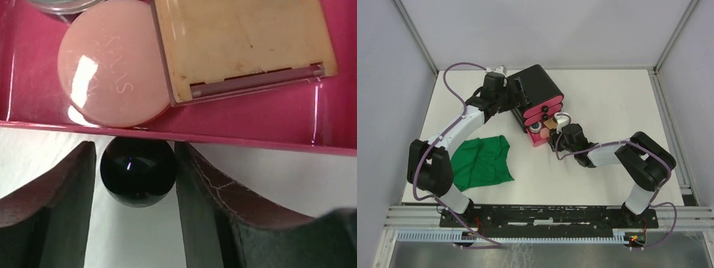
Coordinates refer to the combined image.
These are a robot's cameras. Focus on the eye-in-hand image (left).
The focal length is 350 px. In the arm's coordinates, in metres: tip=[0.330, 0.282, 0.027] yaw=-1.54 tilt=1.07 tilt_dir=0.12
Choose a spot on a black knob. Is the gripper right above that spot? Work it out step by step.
Black knob: at (138, 175)
Where the gripper would land: (133, 146)
Offset right in the image ≈ 0.006 m
Offset up in the image ≈ -0.011 m
Image right, in the arm's axes = (cos(yaw), sin(yaw)) = (cos(-1.54), sin(-1.54)) = (0.031, -1.000)
Image up, in the arm's axes = (-sin(yaw), cos(yaw)) = (1.000, 0.031)
Move = offset right · image right + offset up · image up = 0.006 · (0.031, -1.000) + (-0.011) · (1.000, 0.031) = (-0.011, -0.006) m
New position = tip + move = (0.330, 0.282) + (-0.011, -0.006) = (0.319, 0.276) m
Length of the move = √((-0.011)² + (-0.006)²) = 0.013 m
Lined up (within 0.02 m)? 0.013 < 0.02, so yes
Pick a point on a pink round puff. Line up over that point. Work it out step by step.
Pink round puff: at (115, 62)
Where the gripper would land: (133, 146)
Offset right in the image ≈ -0.003 m
Offset up in the image ≈ 0.030 m
Image right, in the arm's axes = (cos(yaw), sin(yaw)) = (cos(-1.54), sin(-1.54)) = (0.031, -1.000)
Image up, in the arm's axes = (-sin(yaw), cos(yaw)) = (1.000, 0.031)
Move = offset right · image right + offset up · image up = -0.003 · (0.031, -1.000) + 0.030 · (1.000, 0.031) = (0.030, 0.004) m
New position = tip + move = (0.330, 0.282) + (0.030, 0.004) = (0.360, 0.286) m
Length of the move = √(0.030² + 0.004²) = 0.030 m
Lined up before the move (within 0.02 m)? 0.030 ≥ 0.02, so no
